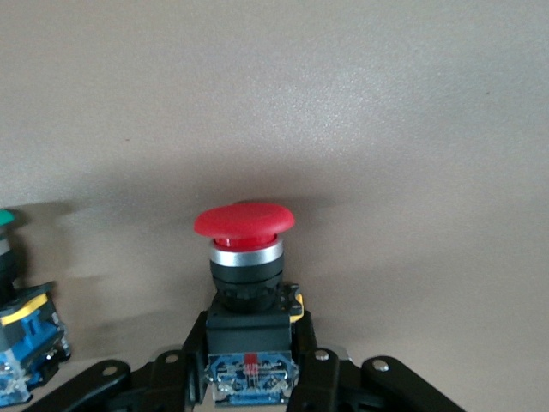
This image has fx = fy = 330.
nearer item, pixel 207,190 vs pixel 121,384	pixel 121,384
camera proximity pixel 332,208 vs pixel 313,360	pixel 313,360
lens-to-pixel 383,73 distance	14.0 centimetres
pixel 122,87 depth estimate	14.0 centimetres
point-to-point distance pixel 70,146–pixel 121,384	10.0 centimetres
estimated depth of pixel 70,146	14.4 centimetres
